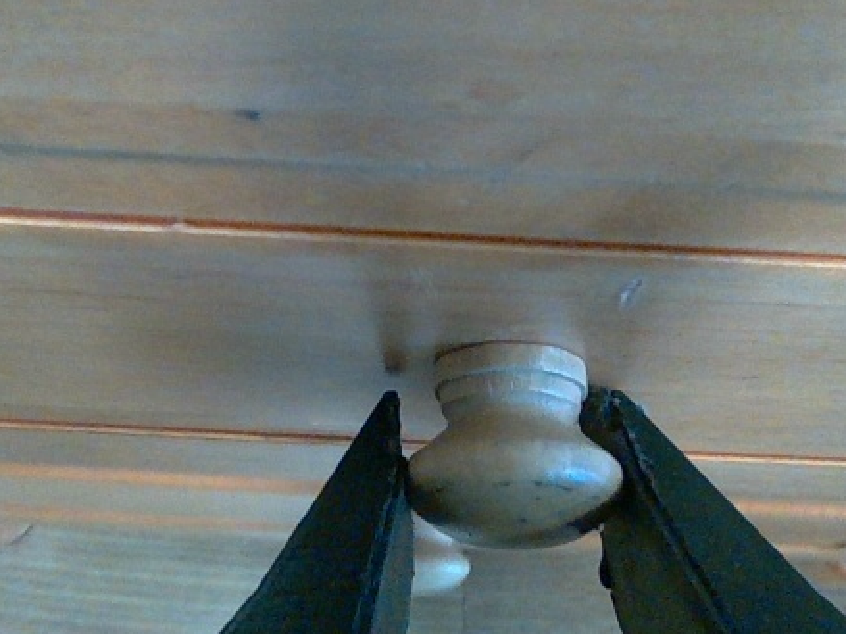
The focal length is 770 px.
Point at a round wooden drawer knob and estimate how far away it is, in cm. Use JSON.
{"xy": [512, 446], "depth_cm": 7.8}
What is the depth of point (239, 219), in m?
0.064
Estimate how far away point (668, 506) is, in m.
0.074
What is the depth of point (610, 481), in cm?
7.9
